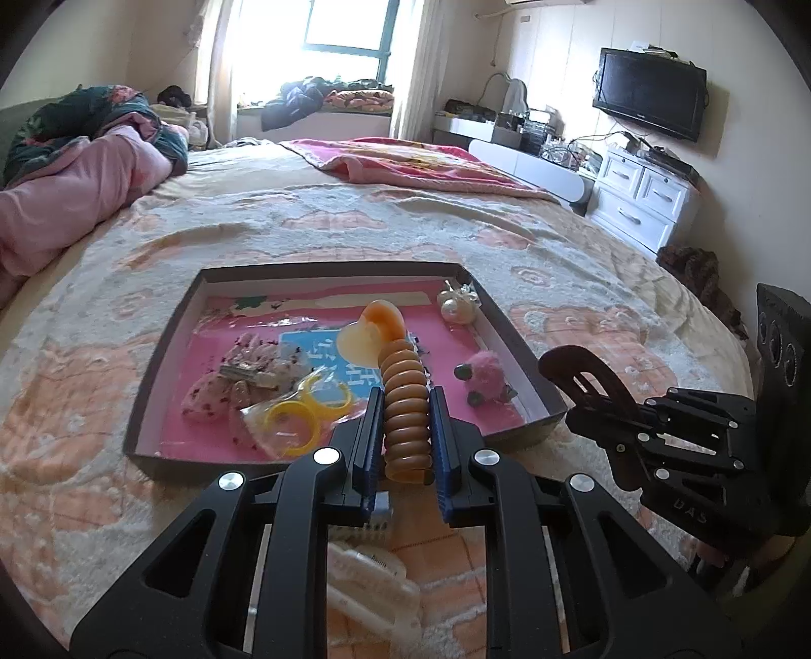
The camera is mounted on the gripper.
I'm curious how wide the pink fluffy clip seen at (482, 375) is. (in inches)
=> Approximately 1.3 inches
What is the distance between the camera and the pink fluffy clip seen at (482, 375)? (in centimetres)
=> Approximately 22.9 centimetres
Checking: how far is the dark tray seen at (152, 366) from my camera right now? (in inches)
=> Approximately 6.9 inches
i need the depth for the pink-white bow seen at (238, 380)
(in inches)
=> Approximately 7.7 inches
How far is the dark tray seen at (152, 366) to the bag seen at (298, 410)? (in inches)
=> Approximately 4.8 inches
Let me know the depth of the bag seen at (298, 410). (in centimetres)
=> Approximately 18.9 centimetres
